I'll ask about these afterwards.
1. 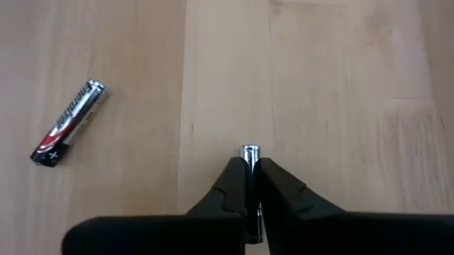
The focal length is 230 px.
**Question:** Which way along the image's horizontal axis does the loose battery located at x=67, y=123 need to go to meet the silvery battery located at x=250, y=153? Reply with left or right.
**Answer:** right

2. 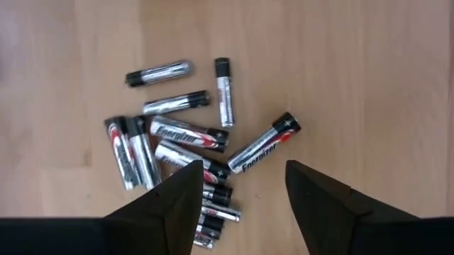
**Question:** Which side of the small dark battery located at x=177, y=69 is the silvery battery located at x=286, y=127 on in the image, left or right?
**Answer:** right

